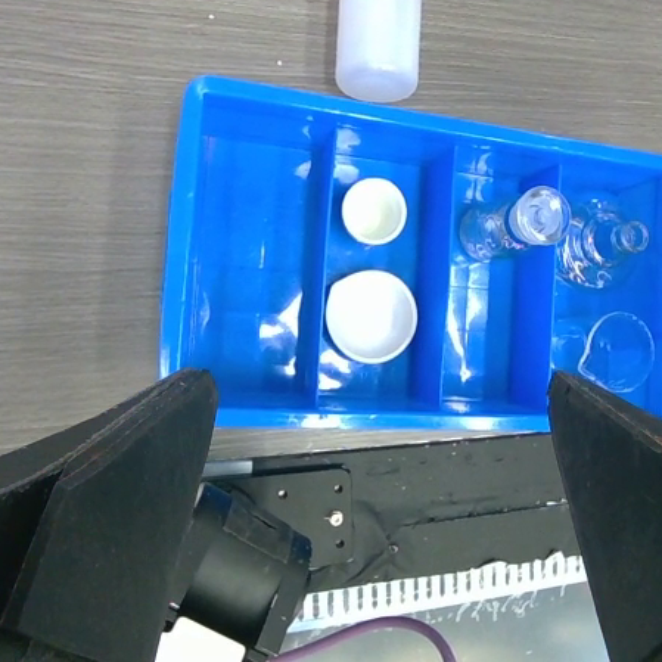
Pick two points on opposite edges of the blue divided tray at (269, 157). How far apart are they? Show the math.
True span ≈ 19.2 cm
Edges: (416, 426), (434, 117)
Span in pixels = √((434 − 416)² + (426 − 117)²) = 310 px
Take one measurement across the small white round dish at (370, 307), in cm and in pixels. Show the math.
True span ≈ 6.5 cm
Edges: (371, 270), (371, 363)
Span in pixels = 363 − 270 = 93 px
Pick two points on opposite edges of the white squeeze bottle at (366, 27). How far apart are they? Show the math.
True span ≈ 5.6 cm
Edges: (337, 26), (418, 29)
Span in pixels = √((418 − 337)² + (29 − 26)²) = 81 px
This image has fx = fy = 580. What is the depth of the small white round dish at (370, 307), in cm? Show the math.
Depth = focal length × true span / span in pixels = 580 × 6.5 / 93 = 40.5 cm
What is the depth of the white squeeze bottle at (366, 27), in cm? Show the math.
Depth = focal length × true span / span in pixels = 580 × 5.6 / 81 = 40.1 cm
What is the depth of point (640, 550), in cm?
9.7
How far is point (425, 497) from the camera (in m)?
0.446
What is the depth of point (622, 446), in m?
0.104
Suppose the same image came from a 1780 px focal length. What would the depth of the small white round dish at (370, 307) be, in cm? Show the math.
Depth = focal length × true span / span in pixels = 1780 × 6.5 / 93 = 124.4 cm
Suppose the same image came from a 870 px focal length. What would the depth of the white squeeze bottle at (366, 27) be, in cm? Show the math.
Depth = focal length × true span / span in pixels = 870 × 5.6 / 81 = 60.1 cm
